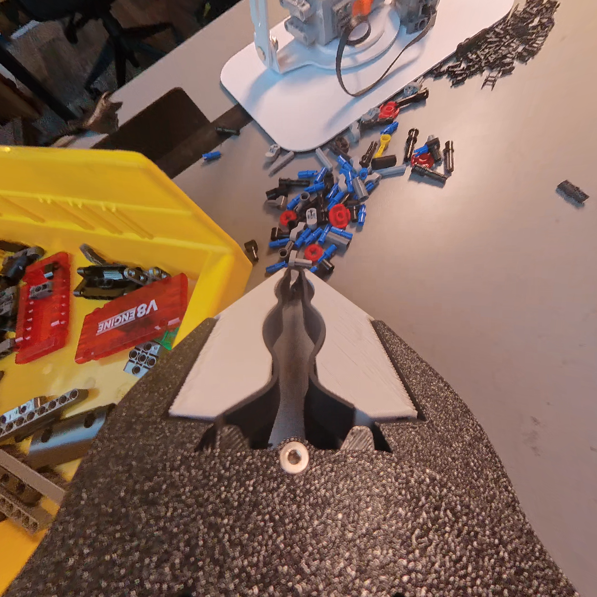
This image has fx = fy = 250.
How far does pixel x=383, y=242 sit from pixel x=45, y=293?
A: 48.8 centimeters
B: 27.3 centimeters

B: 27.3 centimeters

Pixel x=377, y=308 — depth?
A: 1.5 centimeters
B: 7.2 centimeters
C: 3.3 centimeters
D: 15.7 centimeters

D: 15.7 centimeters

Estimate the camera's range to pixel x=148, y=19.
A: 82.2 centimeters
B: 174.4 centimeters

B: 174.4 centimeters

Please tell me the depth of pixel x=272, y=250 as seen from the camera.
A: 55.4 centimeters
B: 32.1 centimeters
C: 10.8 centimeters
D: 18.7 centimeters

D: 18.7 centimeters

